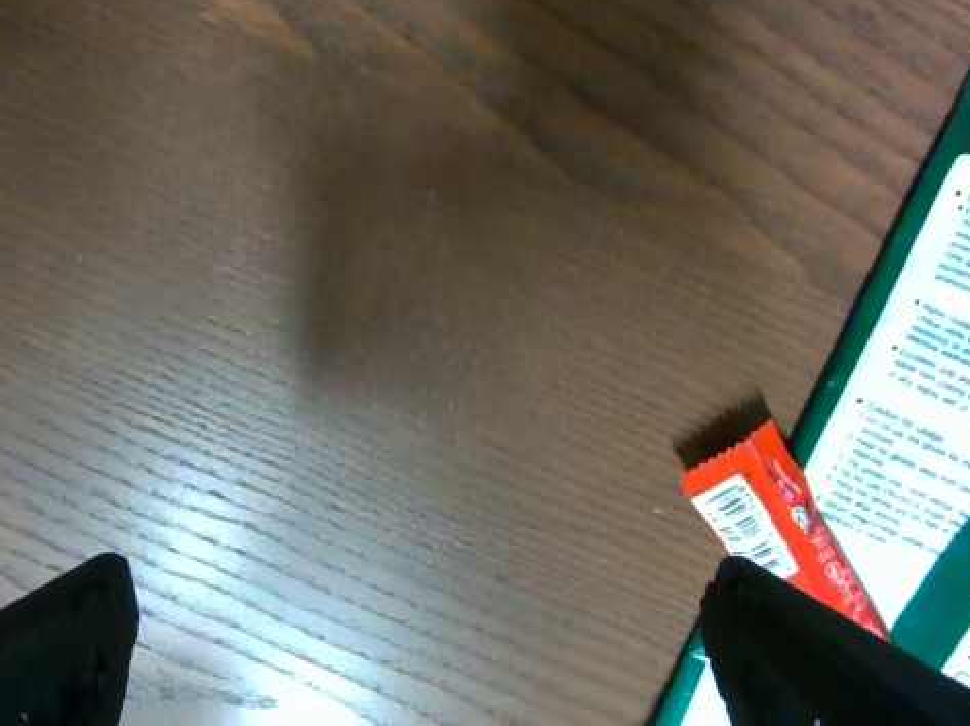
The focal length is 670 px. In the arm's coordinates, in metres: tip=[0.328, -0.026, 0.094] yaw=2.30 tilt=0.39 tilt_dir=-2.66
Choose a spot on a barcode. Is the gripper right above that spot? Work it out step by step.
Barcode: pixel (731, 509)
Where the gripper would land: (375, 443)
Error right in the image ≈ 0.102 m
Error up in the image ≈ -0.018 m
Image right, in the arm's axes = (cos(yaw), sin(yaw)) = (cos(2.30), sin(2.30)) = (-0.666, 0.746)
Image up, in the arm's axes = (-sin(yaw), cos(yaw)) = (-0.746, -0.666)
Move = error right × image right + error up × image up = 0.102 × (-0.666, 0.746) + (-0.018) × (-0.746, -0.666) = (-0.055, 0.088) m
Target = tip + move = (0.328, -0.026) + (-0.055, 0.088) = (0.273, 0.062) m
Length of the move = √((-0.055)² + 0.088²) = 0.104 m
Lined up (within 0.02 m)? 0.104 ≥ 0.02, so no
